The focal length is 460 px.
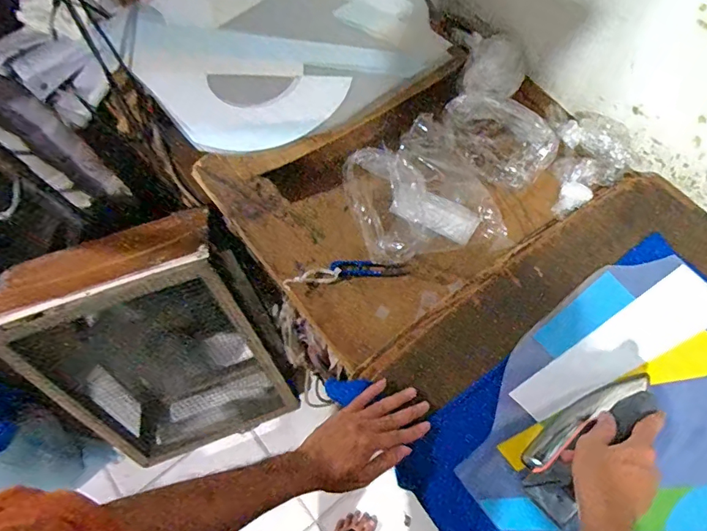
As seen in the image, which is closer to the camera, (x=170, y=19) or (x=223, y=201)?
(x=223, y=201)

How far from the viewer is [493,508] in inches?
20.45

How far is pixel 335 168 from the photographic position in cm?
77.4

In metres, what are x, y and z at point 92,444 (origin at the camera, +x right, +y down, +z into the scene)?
(-0.763, 0.540, 1.424)

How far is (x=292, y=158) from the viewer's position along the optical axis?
78.7 cm

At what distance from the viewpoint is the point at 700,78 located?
0.61 metres

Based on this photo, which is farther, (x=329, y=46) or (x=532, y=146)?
(x=329, y=46)

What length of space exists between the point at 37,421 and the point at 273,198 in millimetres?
1036

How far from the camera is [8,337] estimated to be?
100.5 cm

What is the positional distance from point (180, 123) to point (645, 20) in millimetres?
731

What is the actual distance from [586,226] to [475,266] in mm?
181

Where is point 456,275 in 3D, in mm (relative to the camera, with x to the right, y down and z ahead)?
(167, 18, 718)

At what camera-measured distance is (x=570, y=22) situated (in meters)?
0.74

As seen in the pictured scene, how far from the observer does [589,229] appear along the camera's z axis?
683mm

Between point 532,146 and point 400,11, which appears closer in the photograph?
point 532,146

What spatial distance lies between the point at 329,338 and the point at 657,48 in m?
0.64

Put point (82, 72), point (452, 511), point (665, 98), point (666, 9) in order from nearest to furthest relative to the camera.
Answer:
point (452, 511) < point (666, 9) < point (665, 98) < point (82, 72)

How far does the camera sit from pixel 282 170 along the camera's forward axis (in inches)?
31.17

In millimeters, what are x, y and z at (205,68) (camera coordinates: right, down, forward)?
(-248, -334, 869)

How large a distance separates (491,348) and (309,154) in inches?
16.77

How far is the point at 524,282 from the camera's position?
655 mm

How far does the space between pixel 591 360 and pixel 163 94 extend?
814 mm

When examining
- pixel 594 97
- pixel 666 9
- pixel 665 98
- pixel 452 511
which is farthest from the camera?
pixel 594 97
